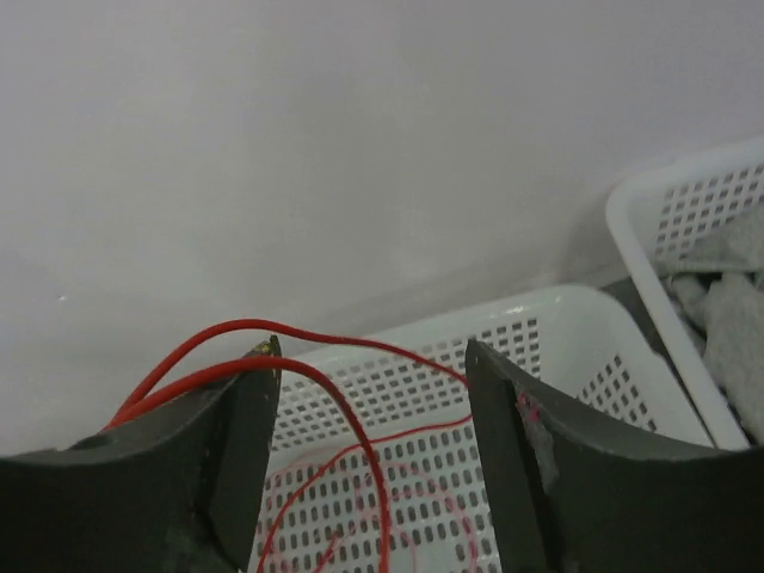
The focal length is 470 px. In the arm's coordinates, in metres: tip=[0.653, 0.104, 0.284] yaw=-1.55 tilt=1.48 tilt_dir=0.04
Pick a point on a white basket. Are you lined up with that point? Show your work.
White basket: pixel (568, 334)
Where the gripper would land if it went straight down: (464, 500)
Error right in the picture ≈ 0.090 m
Error up in the picture ≈ 0.085 m
Picture right, in the arm's axes = (cos(yaw), sin(yaw)) = (cos(-1.55), sin(-1.55)) = (0.021, -1.000)
Picture up, in the arm's axes = (-sin(yaw), cos(yaw)) = (1.000, 0.021)
Move = error right * picture right + error up * picture up = 0.090 * (0.021, -1.000) + 0.085 * (1.000, 0.021) = (0.087, -0.088) m
Goal = tip + move = (0.653, 0.104) + (0.087, -0.088) = (0.740, 0.016) m
Length of the move = sqrt(0.087^2 + (-0.088)^2) = 0.124 m
Lined up (within 0.02 m)? 0.124 >= 0.02, so no
